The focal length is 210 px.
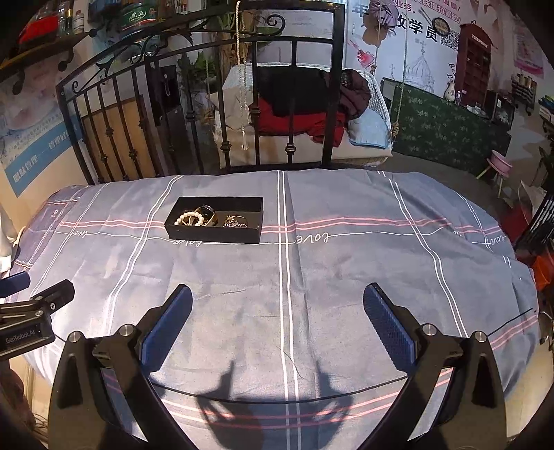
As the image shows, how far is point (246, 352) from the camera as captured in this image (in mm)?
254

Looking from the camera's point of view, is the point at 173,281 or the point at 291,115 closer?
the point at 173,281

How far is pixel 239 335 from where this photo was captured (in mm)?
273

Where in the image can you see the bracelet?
(187, 218)

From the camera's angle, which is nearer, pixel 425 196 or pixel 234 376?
pixel 234 376

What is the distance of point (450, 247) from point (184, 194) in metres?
0.655

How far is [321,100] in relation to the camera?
1.130m

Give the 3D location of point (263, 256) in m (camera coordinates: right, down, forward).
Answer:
(-0.024, 0.060, 0.389)

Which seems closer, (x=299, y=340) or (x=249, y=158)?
(x=299, y=340)

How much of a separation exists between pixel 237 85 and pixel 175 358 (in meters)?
1.579

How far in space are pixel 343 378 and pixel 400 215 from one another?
38.8 cm

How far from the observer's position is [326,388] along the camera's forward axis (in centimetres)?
20.7

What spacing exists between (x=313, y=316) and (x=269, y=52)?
2378 mm

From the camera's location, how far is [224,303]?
1.029 ft

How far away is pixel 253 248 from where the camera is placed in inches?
15.87

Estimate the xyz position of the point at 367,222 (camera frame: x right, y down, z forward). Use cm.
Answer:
(19.5, -0.3, 42.9)

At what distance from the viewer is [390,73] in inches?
64.52

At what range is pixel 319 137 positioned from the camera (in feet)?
3.635
